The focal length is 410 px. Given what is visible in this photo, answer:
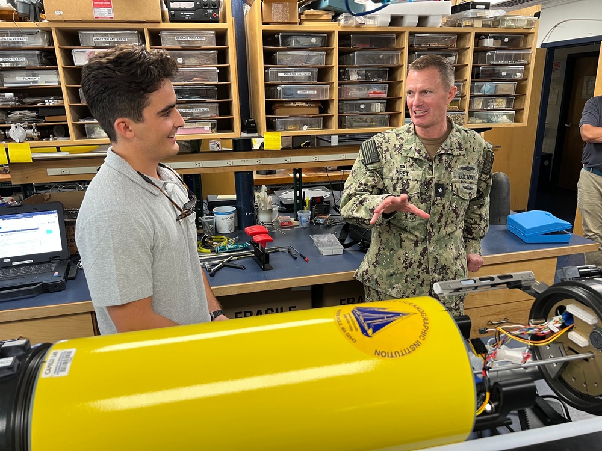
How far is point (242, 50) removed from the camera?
2.39 m

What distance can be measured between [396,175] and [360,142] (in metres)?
0.93

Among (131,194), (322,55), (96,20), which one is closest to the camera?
(131,194)

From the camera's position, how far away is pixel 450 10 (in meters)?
2.18

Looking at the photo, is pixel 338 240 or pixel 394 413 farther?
pixel 338 240

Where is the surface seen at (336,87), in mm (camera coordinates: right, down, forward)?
(186, -728, 2156)

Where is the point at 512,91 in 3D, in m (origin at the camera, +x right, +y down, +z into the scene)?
(1.27, -0.81, 2.45)

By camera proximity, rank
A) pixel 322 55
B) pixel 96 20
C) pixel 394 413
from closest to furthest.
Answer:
pixel 394 413 < pixel 96 20 < pixel 322 55

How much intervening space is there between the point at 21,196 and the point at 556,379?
2.91m

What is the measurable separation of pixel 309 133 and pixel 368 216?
0.90m

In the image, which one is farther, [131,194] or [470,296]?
[470,296]

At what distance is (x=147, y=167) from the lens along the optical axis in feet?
3.58

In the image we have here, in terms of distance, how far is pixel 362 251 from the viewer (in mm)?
2178

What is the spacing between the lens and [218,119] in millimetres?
2178

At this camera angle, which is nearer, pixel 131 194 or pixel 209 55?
pixel 131 194

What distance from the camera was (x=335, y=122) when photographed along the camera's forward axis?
7.29 ft

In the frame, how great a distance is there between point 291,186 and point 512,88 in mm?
2241

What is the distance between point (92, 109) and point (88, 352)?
654mm

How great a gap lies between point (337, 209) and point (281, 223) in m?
0.47

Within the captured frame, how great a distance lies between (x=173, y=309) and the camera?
3.63 ft

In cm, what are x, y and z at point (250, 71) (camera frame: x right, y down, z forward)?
(-29, -88, 235)

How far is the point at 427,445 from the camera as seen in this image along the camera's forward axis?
2.13 ft

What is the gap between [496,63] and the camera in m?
2.36
